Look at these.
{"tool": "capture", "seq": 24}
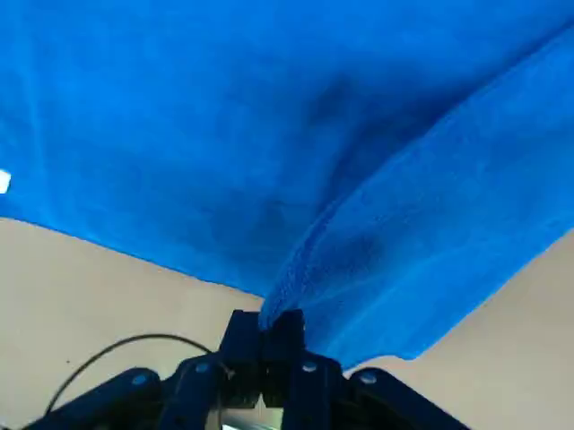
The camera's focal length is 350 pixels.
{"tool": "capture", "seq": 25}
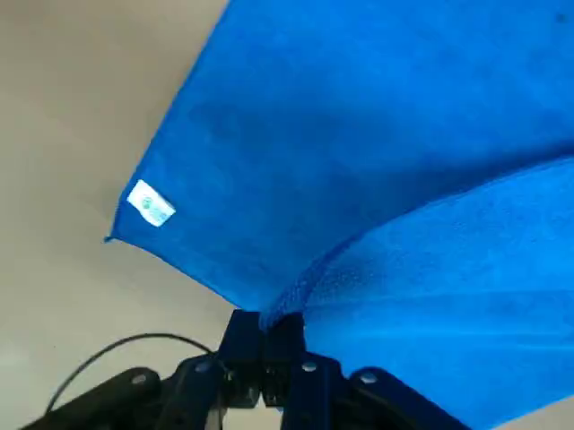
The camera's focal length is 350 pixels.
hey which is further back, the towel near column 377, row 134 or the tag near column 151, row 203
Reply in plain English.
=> The tag, I'd say.
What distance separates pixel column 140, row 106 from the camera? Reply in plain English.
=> Depth: 23.7 cm.
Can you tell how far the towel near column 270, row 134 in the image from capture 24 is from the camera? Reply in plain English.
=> Roughly 25.3 cm.
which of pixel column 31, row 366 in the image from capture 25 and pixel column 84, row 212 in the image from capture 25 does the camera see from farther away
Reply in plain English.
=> Farther: pixel column 31, row 366 in the image from capture 25
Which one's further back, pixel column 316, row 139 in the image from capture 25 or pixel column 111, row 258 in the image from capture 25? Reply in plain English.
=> Pixel column 111, row 258 in the image from capture 25, it's more distant.
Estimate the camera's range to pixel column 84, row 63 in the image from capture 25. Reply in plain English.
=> The camera is 22.9 cm from pixel column 84, row 63 in the image from capture 25.
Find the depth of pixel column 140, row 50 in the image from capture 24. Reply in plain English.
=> 23.6 cm or so.
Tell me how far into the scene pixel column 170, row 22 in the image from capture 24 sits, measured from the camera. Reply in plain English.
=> That's 22.3 cm.
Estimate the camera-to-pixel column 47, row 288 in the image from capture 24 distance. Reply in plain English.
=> Pixel column 47, row 288 in the image from capture 24 sits about 39.2 cm away.
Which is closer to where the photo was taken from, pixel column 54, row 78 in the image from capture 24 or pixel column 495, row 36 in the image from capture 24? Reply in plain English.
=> Pixel column 495, row 36 in the image from capture 24, it seems.
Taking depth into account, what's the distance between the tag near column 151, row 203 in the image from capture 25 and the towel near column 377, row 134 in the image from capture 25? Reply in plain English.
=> They're about 17.5 cm apart.
